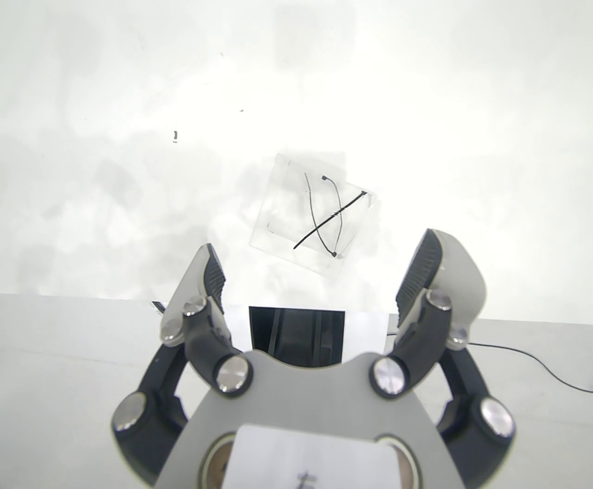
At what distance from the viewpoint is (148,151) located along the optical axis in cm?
22.5

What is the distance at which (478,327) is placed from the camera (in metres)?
1.05

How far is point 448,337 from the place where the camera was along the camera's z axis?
0.07 metres

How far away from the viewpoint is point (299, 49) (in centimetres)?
18.2

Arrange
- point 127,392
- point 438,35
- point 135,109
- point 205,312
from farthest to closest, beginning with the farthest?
point 127,392 > point 135,109 > point 438,35 > point 205,312

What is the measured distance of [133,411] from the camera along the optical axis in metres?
0.06

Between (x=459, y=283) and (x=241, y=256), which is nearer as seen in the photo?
(x=459, y=283)

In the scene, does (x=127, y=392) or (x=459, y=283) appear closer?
(x=459, y=283)

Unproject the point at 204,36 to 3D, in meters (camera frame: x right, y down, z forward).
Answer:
(-0.099, -0.172, 0.186)

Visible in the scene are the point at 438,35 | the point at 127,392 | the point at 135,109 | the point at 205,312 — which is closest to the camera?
the point at 205,312

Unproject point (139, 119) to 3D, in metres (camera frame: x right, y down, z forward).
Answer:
(-0.182, -0.114, 0.215)

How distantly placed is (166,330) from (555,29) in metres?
0.33

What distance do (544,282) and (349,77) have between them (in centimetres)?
30.2

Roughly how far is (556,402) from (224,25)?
2.09 m

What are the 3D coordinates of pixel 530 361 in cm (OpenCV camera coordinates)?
(112.5, 69.2, 107.3)

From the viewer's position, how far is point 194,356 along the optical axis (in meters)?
0.07

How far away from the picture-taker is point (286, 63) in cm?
18.6

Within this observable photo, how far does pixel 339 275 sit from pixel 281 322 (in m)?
0.53

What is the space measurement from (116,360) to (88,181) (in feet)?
5.87

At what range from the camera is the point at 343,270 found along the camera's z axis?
251mm

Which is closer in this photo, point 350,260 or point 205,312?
point 205,312

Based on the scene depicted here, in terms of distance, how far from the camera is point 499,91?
0.585ft

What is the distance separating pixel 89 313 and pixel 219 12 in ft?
5.96
